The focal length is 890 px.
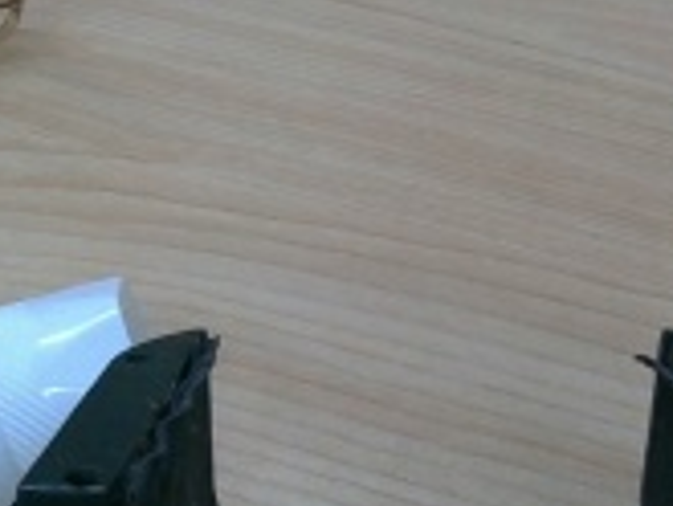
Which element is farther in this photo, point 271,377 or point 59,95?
point 59,95

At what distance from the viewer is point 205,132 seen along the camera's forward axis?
0.251m

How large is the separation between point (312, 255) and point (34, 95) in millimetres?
106

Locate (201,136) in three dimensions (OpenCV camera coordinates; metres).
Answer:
(-0.037, -0.031, 0.249)

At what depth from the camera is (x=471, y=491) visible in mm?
171

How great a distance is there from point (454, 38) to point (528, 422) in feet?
0.454

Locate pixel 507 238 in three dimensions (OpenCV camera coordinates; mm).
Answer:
(42, -3, 217)

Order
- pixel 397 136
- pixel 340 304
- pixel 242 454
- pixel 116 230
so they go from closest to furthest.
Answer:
1. pixel 242 454
2. pixel 340 304
3. pixel 116 230
4. pixel 397 136

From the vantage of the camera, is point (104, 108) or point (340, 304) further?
point (104, 108)

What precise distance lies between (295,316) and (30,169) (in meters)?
0.091

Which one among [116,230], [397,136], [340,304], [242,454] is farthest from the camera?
[397,136]

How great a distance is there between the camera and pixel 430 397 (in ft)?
0.612

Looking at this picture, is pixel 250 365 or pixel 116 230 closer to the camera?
pixel 250 365

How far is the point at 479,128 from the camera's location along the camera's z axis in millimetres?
247

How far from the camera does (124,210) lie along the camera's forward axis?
0.758ft

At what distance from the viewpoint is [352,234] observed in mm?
221

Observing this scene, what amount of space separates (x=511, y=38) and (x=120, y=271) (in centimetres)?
13.9

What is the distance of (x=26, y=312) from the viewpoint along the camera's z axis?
0.518ft

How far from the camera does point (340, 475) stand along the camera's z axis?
17.5 centimetres

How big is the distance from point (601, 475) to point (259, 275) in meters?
0.091

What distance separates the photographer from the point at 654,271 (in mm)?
208

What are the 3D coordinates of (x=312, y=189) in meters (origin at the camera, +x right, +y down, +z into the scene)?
(-0.006, -0.016, 0.233)

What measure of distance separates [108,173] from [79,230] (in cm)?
2.1
